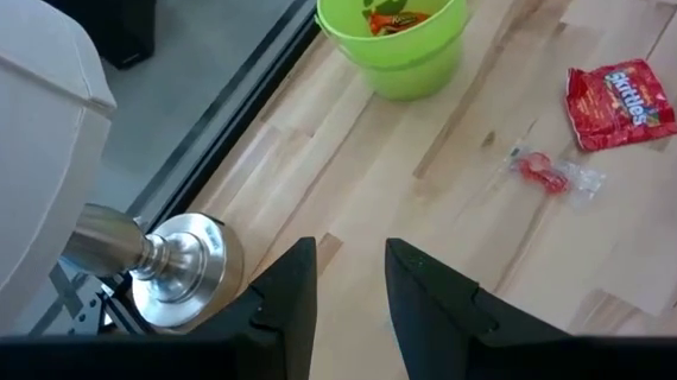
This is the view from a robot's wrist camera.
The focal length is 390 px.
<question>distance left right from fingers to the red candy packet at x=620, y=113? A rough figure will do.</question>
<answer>0.26 m to the right, roughly.</answer>
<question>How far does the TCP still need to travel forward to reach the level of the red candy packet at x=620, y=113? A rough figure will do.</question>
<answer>Approx. 0.24 m.</answer>
